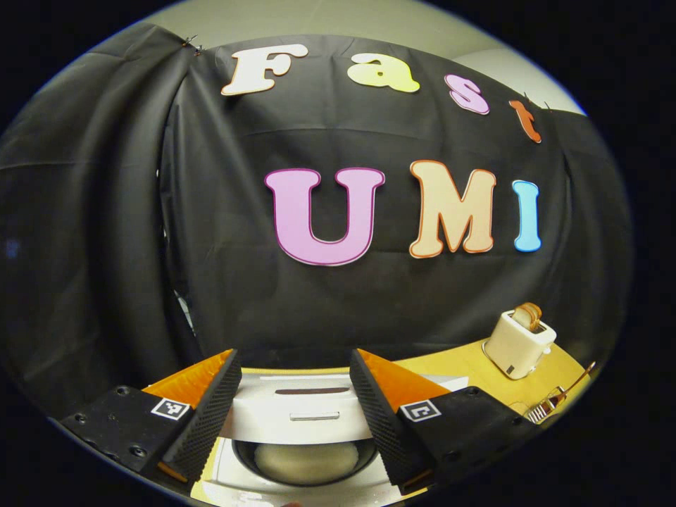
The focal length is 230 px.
distance from the surface at x=171, y=177 to the surface at x=203, y=117?
[A] 39.4 cm
[B] 11.8 cm
[C] 21.6 cm
[C] 21.6 cm

How far is the surface at x=203, y=117 from me, looking through this camera?
[A] 42.1 cm
[B] 89.1 cm
[A] 42.1 cm

Which of these two is further from the camera: the surface at x=171, y=177, the surface at x=161, y=393?
[A] the surface at x=171, y=177
[B] the surface at x=161, y=393
[A] the surface at x=171, y=177

Looking at this photo, what's the depth of the surface at x=418, y=193?
[A] 55.2 cm
[B] 7.1 cm
[C] 14.0 cm
[D] 27.8 cm
[A] 55.2 cm

From the camera, how far is the surface at x=363, y=285?
[A] 221.0 cm
[B] 31.3 cm
[C] 60.1 cm
[D] 115.2 cm
[C] 60.1 cm

how far away is the surface at x=453, y=208 from the camera in this shot
[A] 56.9 cm
[B] 118.2 cm
[A] 56.9 cm

depth of the surface at x=403, y=182
[A] 19.3 cm
[B] 54.3 cm
[C] 32.3 cm
[B] 54.3 cm

